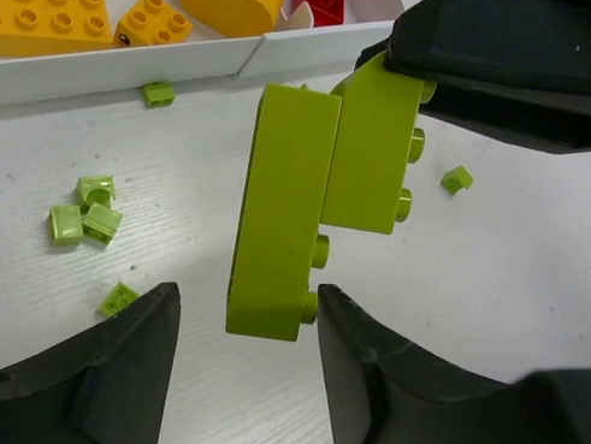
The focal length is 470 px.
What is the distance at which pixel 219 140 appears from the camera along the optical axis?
0.949ft

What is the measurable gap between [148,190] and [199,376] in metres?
0.104

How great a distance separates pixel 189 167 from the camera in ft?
0.898

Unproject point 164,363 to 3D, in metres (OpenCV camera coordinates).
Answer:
(-0.036, 0.039, 0.127)

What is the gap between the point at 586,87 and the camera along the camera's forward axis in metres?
0.112

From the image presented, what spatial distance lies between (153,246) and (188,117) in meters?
0.084

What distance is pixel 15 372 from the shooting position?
76mm

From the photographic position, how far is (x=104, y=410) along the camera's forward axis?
3.18 inches

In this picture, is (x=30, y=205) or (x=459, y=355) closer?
(x=30, y=205)

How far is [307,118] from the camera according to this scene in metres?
0.116

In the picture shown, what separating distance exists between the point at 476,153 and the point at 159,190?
28.5cm

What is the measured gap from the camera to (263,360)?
0.261 m

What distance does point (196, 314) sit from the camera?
0.250 metres

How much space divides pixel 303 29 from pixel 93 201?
6.37 inches

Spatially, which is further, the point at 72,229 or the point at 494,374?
the point at 494,374

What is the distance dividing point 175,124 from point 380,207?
0.621 ft

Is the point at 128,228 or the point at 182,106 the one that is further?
the point at 182,106

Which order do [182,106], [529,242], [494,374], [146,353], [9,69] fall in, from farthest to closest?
[529,242] > [494,374] > [182,106] > [9,69] > [146,353]

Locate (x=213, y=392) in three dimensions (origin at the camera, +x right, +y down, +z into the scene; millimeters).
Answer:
(-43, 90, 242)

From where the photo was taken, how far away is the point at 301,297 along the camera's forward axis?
0.400ft

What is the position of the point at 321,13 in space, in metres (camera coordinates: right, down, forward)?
(0.018, -0.143, 0.330)

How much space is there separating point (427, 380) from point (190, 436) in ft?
0.629

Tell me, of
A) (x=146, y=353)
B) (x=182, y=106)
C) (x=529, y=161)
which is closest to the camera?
(x=146, y=353)
